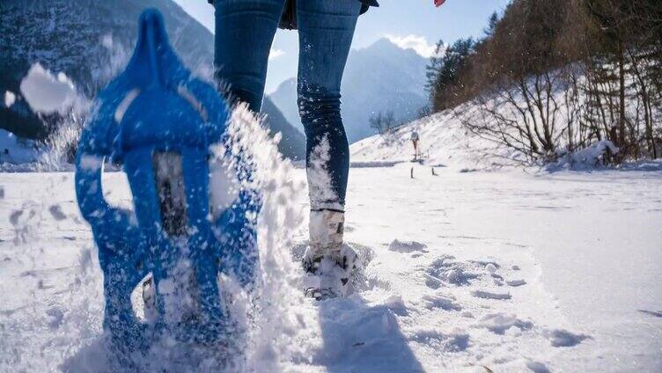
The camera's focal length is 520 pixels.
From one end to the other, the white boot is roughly 0.30 meters.
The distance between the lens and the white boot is 1.76 meters.
